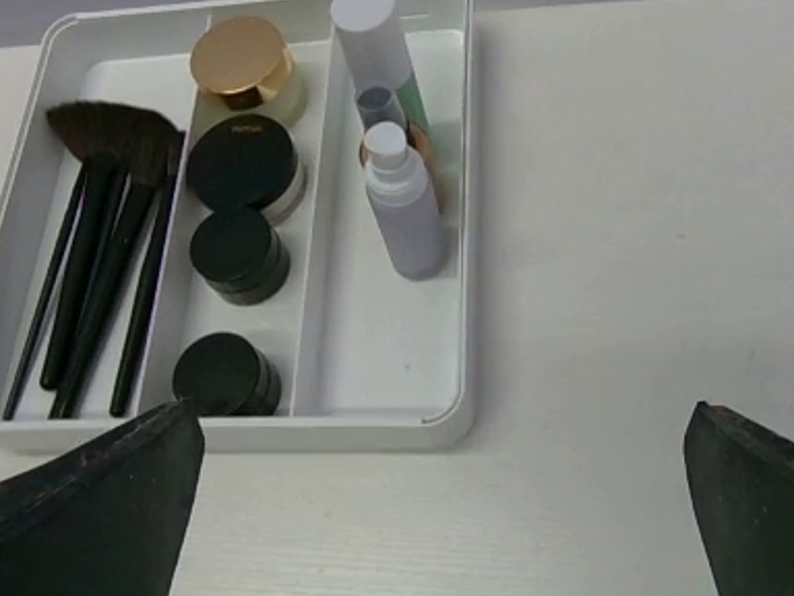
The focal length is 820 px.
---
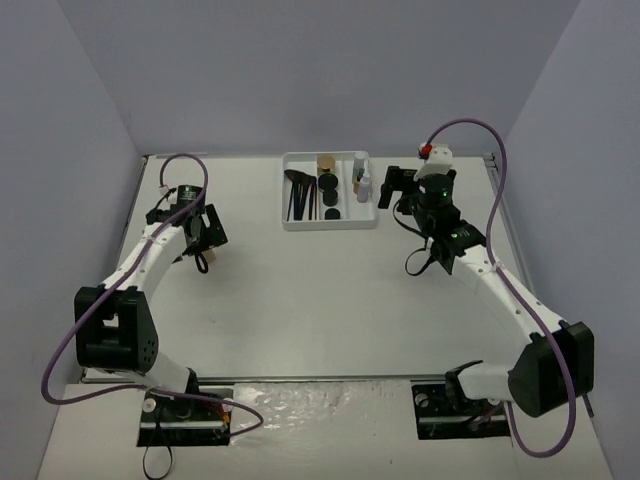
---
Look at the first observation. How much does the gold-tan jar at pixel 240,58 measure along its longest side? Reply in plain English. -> About 7.1 cm, I think.
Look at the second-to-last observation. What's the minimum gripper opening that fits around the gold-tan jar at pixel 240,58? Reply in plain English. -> Probably around 4.8 cm.
